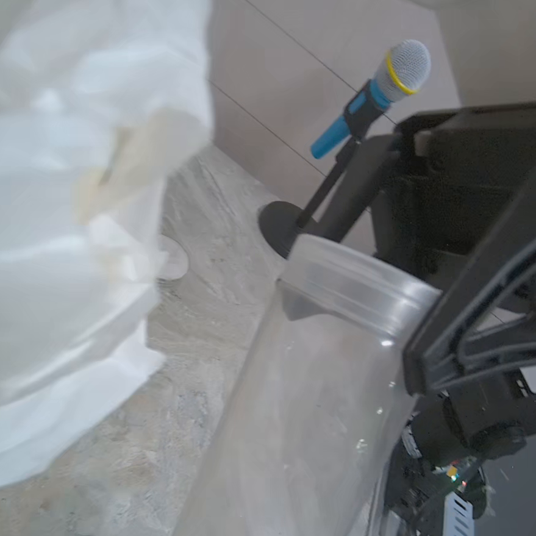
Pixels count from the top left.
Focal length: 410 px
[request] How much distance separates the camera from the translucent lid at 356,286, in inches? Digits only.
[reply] 4.7
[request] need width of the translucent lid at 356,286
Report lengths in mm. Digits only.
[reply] 18
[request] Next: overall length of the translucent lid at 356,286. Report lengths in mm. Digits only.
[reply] 45
